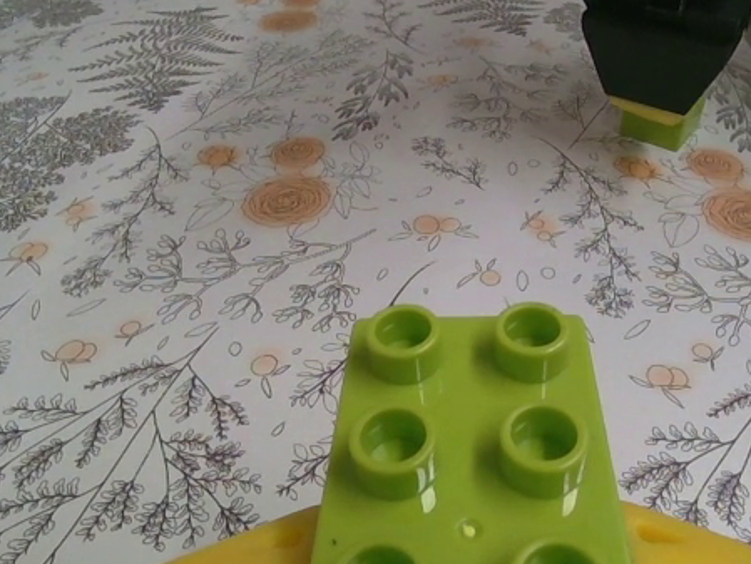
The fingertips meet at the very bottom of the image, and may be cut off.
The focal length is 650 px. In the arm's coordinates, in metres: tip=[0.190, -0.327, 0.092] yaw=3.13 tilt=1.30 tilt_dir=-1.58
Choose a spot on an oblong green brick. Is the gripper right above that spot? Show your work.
Oblong green brick: at (477, 451)
Going straight down, the gripper lands at: (468, 537)
Error right in the picture ≈ 0.001 m
Error up in the picture ≈ -0.003 m
Picture right, in the arm's axes = (cos(yaw), sin(yaw)) = (cos(3.13), sin(3.13)) = (-1.000, 0.012)
Picture up, in the arm's axes = (-sin(yaw), cos(yaw)) = (-0.012, -1.000)
Move = error right × picture right + error up × picture up = 0.001 × (-1.000, 0.012) + (-0.003) × (-0.012, -1.000) = (-0.001, 0.003) m
New position = tip + move = (0.190, -0.327) + (-0.001, 0.003) = (0.189, -0.324) m
Distance to move = √((-0.001)² + 0.003²) = 0.003 m
Lined up (within 0.02 m)? 0.003 < 0.02, so yes
